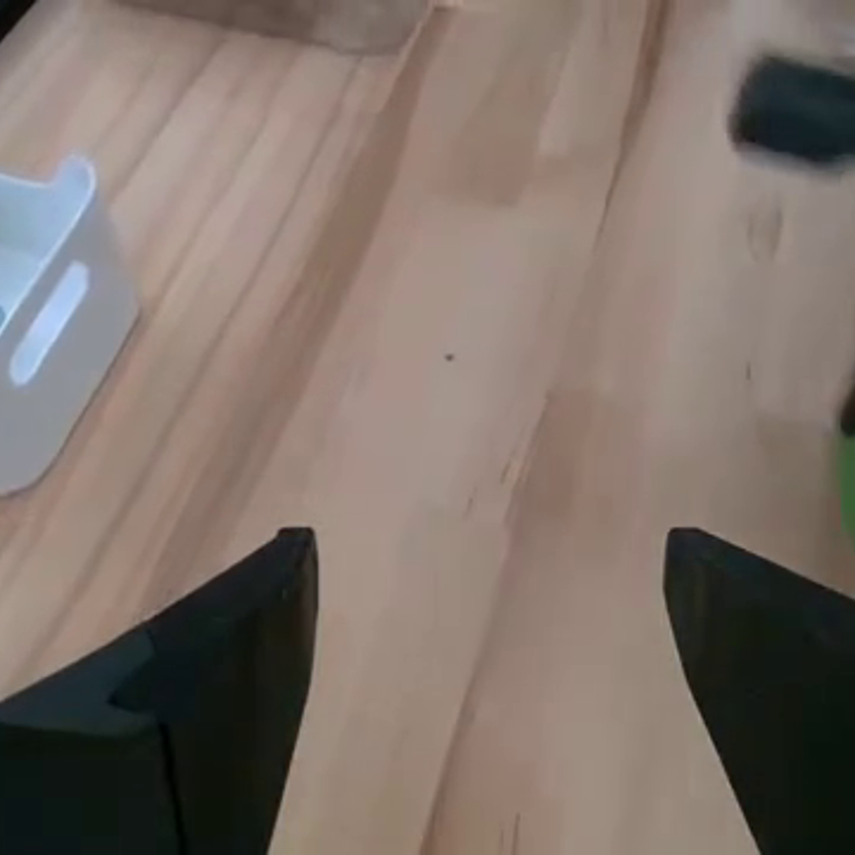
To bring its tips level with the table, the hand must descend twenty-one centimetres.
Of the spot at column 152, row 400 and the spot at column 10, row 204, the spot at column 10, row 204 is higher.
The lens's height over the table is thirty-one centimetres.
